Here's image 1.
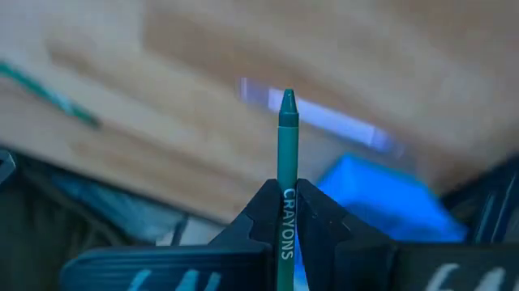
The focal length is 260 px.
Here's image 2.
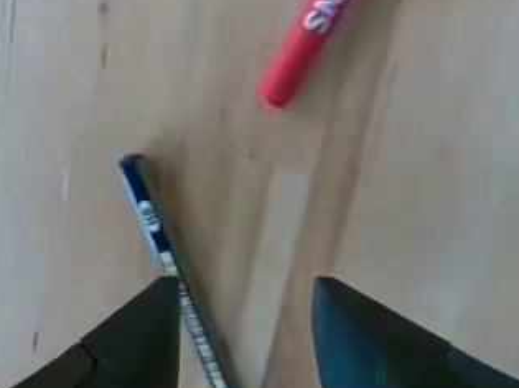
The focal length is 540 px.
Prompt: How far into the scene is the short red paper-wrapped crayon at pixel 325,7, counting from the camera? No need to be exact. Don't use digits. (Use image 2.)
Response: One hundred twenty-five millimetres.

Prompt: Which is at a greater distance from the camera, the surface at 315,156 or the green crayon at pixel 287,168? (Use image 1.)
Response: The surface at 315,156.

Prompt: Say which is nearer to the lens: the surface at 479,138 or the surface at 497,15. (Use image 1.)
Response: The surface at 497,15.

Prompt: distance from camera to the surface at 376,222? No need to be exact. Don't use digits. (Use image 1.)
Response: Two hundred fourteen millimetres.

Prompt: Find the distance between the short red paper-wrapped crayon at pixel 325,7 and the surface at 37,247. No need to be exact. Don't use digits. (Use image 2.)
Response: Ninety-nine millimetres.

